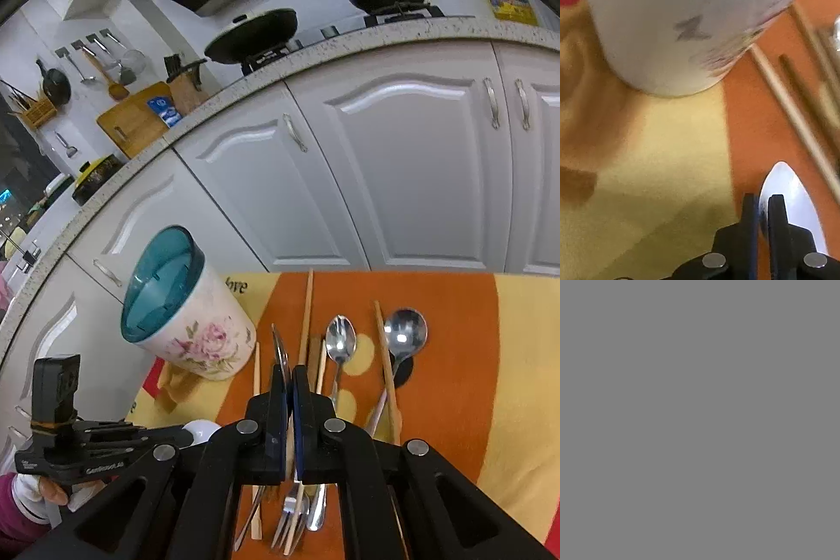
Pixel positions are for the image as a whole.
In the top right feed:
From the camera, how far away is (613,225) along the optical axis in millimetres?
140

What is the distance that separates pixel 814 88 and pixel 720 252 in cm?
15.1

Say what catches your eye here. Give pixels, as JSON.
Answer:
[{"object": "white ceramic spoon", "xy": [788, 199]}]

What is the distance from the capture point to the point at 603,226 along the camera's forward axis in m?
0.139

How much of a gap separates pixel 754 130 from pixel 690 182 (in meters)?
0.051

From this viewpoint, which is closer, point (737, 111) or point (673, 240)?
point (673, 240)

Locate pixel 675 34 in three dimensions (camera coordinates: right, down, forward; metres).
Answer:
(-0.010, -0.039, 0.107)

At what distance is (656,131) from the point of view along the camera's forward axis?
6.39 inches

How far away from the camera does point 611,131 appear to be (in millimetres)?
157

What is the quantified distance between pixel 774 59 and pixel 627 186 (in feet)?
0.430

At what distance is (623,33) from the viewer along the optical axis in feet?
0.385

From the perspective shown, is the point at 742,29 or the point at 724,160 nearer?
the point at 742,29

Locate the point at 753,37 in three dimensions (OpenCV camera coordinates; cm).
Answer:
(2.3, -4.6, 12.6)

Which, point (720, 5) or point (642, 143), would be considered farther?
point (642, 143)

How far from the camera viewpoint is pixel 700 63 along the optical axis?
5.24 inches

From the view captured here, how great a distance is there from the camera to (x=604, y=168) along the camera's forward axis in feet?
0.489

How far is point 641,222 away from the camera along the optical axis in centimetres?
14.4

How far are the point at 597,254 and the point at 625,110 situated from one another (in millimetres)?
79
